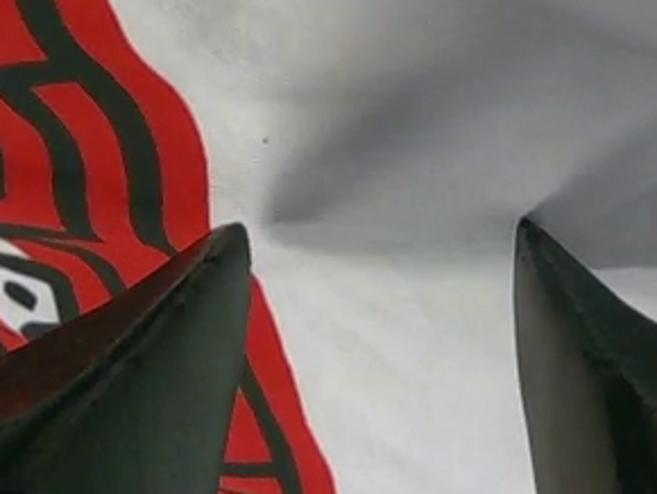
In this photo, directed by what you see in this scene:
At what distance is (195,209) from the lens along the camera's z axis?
173 mm

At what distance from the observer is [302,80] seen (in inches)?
5.37

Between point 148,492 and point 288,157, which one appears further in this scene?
point 288,157

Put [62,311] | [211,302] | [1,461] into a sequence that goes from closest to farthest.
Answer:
[1,461] < [211,302] < [62,311]

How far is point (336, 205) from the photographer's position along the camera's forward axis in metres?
0.157

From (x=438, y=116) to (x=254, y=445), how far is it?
0.139 meters

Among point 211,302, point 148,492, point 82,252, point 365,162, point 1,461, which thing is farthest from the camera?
point 82,252

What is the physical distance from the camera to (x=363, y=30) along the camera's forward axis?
12.4 cm

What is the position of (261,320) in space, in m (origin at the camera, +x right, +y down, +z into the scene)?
(-0.014, 0.015, 0.196)

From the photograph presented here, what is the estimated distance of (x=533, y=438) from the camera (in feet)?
0.417

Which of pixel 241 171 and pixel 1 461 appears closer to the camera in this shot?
pixel 1 461

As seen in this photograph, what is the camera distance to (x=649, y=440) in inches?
2.66

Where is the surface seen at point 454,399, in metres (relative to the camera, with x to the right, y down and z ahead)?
(0.027, 0.032, 0.194)

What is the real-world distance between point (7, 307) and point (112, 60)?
0.347ft

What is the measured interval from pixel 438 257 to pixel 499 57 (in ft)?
0.156

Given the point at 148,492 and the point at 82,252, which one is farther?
the point at 82,252

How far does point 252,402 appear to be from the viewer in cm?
22.8

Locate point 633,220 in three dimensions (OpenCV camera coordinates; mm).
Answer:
(47, -4, 134)

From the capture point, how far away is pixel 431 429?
0.679 ft

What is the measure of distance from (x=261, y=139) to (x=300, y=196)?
1.3cm

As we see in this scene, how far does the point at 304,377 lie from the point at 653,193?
10.3 cm

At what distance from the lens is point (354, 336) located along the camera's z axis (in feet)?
0.617
